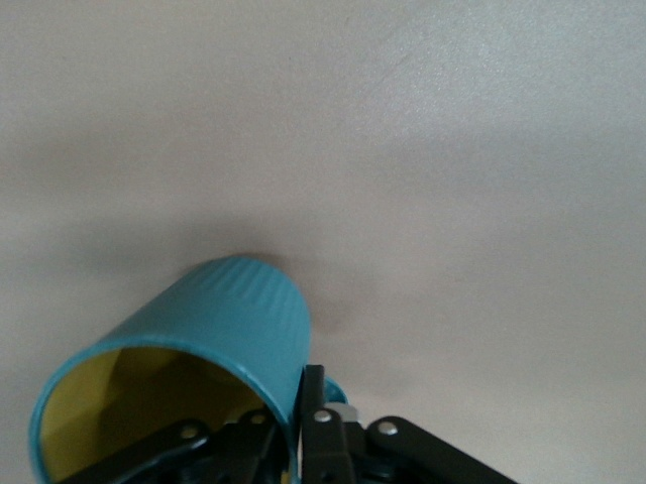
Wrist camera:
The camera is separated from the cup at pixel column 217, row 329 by 12.5 centimeters.
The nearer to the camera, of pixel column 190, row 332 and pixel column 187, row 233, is pixel column 190, row 332.
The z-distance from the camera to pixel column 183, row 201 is 20.3 centimeters.
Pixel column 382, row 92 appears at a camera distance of 19.5 centimeters.
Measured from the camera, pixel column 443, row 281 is 21.7 centimeters away.
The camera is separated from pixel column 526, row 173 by 20.4 centimeters.
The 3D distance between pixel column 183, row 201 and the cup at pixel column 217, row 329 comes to 10.1 centimeters.
